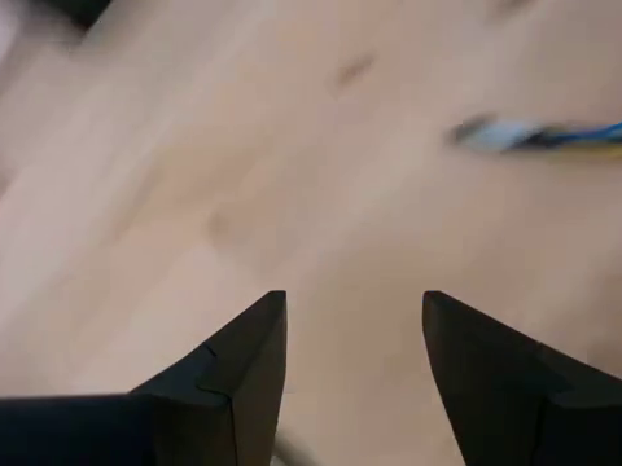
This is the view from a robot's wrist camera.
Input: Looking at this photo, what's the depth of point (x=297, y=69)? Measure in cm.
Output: 18.7 centimeters
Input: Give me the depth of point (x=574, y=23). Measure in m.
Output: 0.175 meters
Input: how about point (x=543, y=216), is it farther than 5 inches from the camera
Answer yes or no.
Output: yes
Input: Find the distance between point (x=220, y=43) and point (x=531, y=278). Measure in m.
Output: 0.170 meters
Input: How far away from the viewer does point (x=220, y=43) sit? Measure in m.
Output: 0.192 meters
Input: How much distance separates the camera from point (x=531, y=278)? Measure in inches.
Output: 6.7 inches
